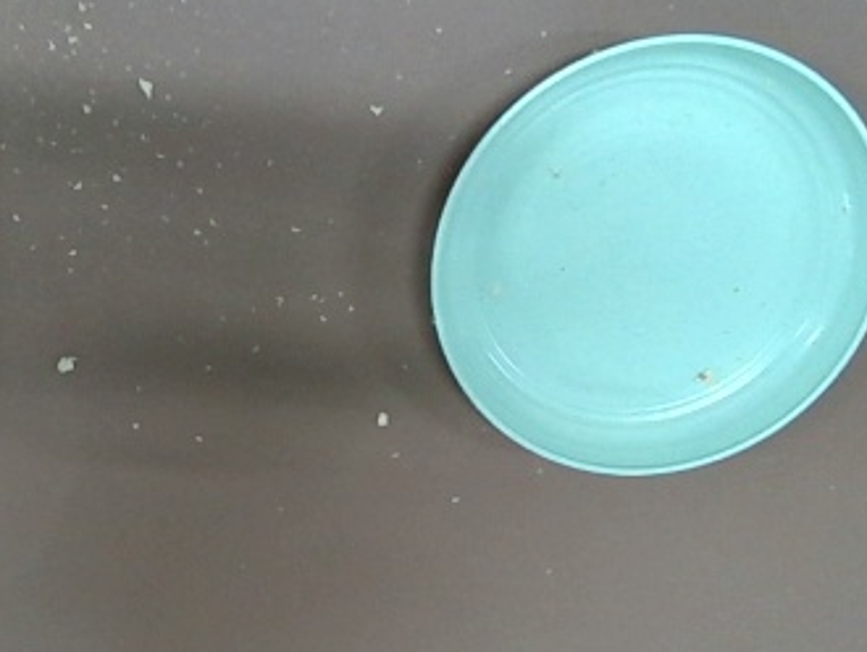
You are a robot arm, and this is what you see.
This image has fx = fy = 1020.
The real width of the crumb-dotted blue plate at (663,256) is roughly 20 cm.
